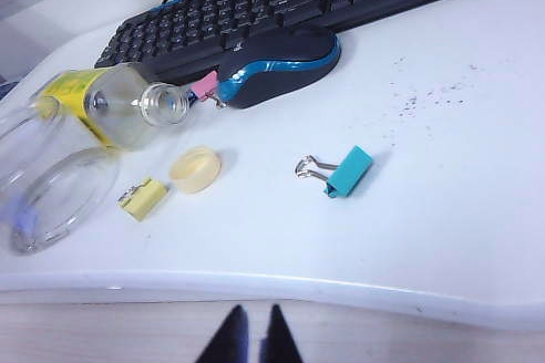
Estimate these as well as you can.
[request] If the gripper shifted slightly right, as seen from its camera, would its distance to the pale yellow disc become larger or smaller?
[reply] Larger
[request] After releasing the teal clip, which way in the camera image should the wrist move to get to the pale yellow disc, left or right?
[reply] Left
